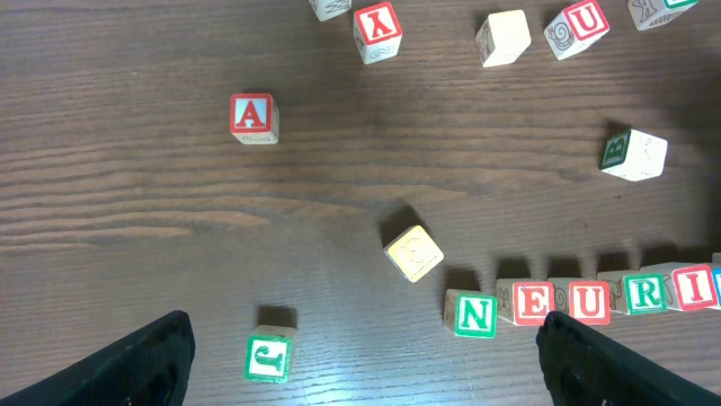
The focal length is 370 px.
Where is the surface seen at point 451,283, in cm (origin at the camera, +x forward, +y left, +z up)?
(29.0, -6.9, -6.3)

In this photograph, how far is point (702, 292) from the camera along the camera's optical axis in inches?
10.38

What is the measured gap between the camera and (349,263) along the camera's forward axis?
0.945ft

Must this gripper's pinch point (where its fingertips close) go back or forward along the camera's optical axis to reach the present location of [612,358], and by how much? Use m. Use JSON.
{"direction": "back", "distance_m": 0.029}

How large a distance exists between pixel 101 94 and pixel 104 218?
0.101 metres

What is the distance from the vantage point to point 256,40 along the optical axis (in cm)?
30.6

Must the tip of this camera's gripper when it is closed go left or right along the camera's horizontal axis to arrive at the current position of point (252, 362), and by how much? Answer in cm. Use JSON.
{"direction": "left", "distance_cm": 7.4}

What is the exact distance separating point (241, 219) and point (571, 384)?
0.834ft

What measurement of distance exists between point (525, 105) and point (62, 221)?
1.264ft

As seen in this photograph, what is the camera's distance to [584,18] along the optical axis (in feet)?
0.942

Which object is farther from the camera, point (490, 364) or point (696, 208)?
point (696, 208)

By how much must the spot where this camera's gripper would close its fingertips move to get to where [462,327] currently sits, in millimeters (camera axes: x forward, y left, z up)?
(162, -70, -53)

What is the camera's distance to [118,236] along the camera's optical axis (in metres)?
0.282

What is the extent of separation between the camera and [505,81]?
0.311 metres

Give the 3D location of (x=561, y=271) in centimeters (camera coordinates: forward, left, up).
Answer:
(29.5, -16.1, -5.5)

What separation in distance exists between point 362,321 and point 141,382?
0.714ft

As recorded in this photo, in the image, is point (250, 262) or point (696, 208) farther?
point (696, 208)

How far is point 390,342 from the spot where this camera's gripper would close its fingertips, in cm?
20.2

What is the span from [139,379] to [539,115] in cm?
32.4

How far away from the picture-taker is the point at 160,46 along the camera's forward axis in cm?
30.2

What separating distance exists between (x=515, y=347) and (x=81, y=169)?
1.215ft

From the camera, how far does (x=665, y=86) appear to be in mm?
318

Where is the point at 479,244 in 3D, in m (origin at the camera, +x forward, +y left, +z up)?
(0.295, -0.093, -0.033)

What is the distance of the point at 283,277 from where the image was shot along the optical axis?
0.284 meters
